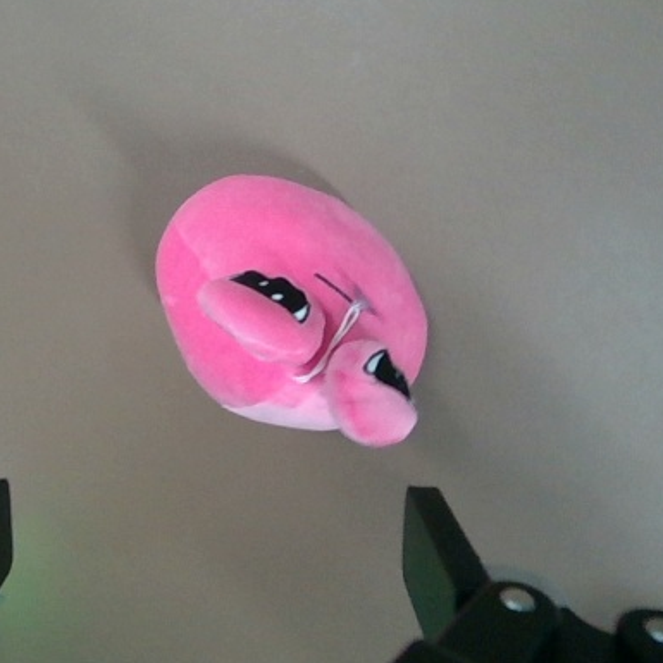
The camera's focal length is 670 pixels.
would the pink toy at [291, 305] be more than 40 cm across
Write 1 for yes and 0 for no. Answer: 0
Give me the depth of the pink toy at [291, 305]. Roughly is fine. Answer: Approximately 13 in
